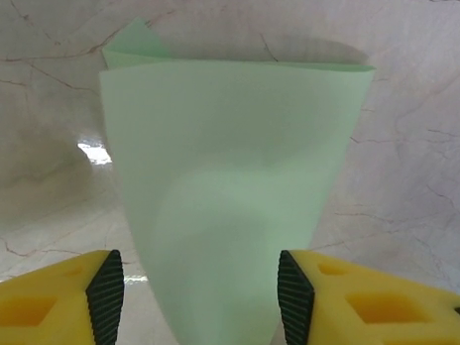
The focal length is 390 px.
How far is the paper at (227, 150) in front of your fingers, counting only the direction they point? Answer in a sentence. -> Along the gripper's pointing direction, the paper at (227, 150) lies ahead of the fingertips by 0.029 m.
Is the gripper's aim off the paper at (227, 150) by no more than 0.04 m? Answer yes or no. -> Yes.
